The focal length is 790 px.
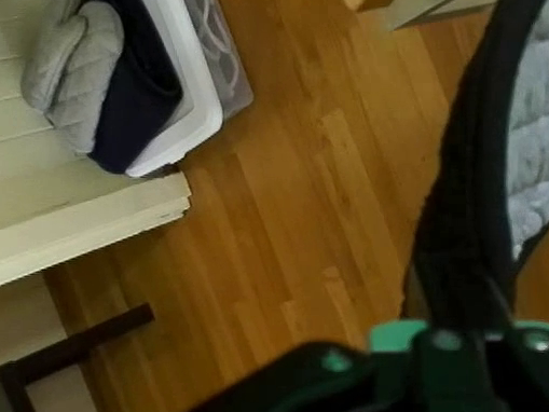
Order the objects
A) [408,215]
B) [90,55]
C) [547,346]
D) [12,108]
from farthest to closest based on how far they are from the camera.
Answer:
[12,108] > [90,55] > [408,215] > [547,346]

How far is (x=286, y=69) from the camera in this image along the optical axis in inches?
63.74

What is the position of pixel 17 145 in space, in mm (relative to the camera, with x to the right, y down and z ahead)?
(-576, -136, 1802)

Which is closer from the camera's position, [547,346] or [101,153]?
[547,346]

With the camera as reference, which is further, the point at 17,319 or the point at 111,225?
the point at 17,319

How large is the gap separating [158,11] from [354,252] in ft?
2.104

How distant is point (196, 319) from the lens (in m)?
2.162

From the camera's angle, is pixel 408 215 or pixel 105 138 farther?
pixel 105 138

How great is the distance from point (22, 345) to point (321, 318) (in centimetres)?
142.3

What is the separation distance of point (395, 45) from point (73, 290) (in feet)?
5.389

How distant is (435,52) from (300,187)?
1.531 feet

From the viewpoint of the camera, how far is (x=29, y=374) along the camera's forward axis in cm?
222.3

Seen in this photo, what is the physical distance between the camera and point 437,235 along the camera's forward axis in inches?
6.38

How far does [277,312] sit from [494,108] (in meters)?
1.753

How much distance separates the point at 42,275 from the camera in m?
2.840

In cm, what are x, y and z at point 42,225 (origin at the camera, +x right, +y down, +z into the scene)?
(-51.2, 4.5, 176.7)

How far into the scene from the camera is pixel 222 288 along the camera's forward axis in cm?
202.3

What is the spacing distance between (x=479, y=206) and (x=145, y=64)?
5.095ft

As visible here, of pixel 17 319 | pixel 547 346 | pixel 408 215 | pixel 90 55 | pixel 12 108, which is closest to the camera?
pixel 547 346

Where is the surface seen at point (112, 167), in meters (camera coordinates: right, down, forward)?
(-0.370, -0.087, 1.830)

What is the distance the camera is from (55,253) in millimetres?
1779

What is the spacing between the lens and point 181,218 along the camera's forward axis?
207.0 cm

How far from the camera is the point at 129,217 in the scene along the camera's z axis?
6.255ft
